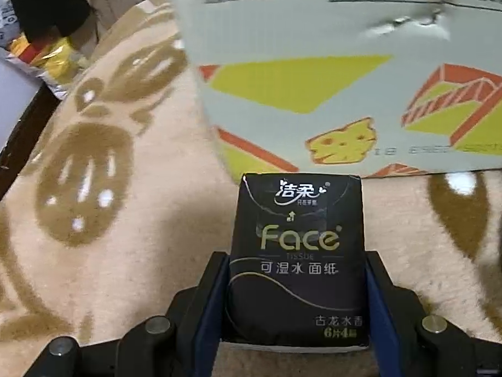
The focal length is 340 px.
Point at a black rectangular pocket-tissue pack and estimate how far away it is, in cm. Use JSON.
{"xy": [298, 255], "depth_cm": 10.8}
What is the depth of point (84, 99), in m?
0.241
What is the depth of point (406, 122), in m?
0.122
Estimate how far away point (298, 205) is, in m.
0.117
